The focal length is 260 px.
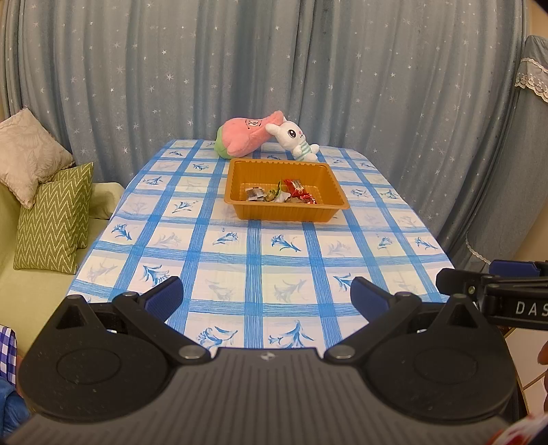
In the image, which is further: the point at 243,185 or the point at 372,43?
the point at 372,43

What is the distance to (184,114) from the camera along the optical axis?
0.947 meters

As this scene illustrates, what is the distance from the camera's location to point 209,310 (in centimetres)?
36.8

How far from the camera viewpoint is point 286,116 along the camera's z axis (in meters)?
0.950

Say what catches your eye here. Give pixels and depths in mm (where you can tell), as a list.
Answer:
- white bunny plush (291, 136): 756 mm
- orange tray (239, 198)
- table (260, 267): 454 mm
- pink plush (247, 136): 769 mm
- sofa (40, 296)

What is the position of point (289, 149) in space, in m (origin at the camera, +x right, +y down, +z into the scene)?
(0.069, -0.212, 0.780)

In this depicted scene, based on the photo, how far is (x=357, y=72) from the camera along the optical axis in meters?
0.890

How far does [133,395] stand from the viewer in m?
0.040

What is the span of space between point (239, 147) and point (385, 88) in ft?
2.299

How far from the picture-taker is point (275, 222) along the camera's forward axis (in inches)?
22.37

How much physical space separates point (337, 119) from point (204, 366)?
3.646 ft

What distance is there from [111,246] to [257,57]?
863 millimetres

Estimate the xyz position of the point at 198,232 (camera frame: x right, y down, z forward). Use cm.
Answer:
(-14.1, 3.4, 51.7)

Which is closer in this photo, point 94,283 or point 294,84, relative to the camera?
point 94,283

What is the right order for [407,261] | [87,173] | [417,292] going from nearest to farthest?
[417,292], [407,261], [87,173]

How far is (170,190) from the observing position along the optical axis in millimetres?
640

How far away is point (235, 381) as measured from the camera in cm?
5.0

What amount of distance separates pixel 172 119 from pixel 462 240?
1.762m
